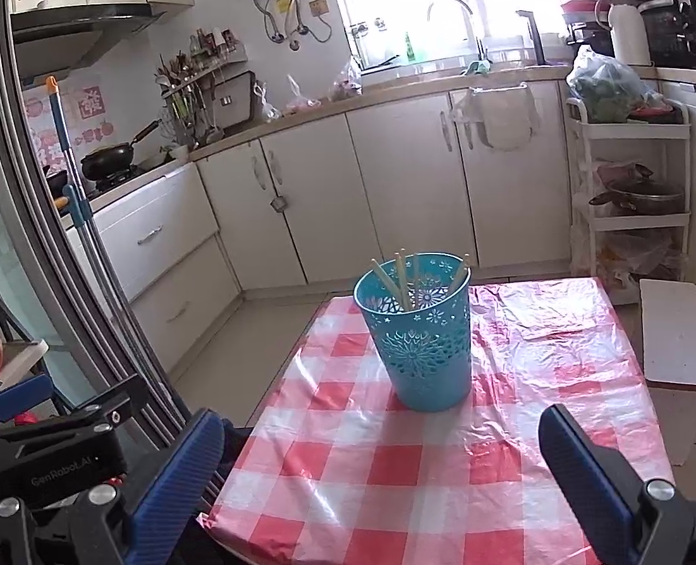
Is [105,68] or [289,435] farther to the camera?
[105,68]

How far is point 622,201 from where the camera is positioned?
91.2 cm

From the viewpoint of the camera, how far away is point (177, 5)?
1557mm

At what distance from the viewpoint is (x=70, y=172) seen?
56.9 centimetres

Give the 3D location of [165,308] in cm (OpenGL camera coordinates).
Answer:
(-71.0, -9.3, -138.9)

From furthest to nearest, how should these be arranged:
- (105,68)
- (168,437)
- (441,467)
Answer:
1. (105,68)
2. (168,437)
3. (441,467)

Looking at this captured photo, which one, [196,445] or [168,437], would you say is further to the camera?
[168,437]

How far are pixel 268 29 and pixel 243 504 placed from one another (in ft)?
6.594

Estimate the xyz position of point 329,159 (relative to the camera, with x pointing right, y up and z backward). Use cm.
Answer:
(-7.5, 45.4, -138.8)

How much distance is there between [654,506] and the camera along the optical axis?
52 mm

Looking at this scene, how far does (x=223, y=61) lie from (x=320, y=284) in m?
1.250

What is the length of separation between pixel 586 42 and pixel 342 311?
4.946 ft

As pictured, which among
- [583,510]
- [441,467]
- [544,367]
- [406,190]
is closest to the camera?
[583,510]

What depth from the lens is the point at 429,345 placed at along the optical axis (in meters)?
0.387

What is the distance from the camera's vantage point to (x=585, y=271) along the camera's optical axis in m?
1.077

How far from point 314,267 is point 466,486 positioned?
1.377 meters

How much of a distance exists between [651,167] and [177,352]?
6.185 ft

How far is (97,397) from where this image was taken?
5.84 inches

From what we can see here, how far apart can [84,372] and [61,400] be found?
0.075m

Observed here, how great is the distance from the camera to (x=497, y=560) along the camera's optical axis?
25.1 centimetres

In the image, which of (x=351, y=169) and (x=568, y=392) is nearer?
(x=568, y=392)

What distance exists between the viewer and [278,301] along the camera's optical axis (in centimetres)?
180.7

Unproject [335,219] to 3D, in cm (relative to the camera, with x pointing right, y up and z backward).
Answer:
(-5.1, 24.6, -151.0)
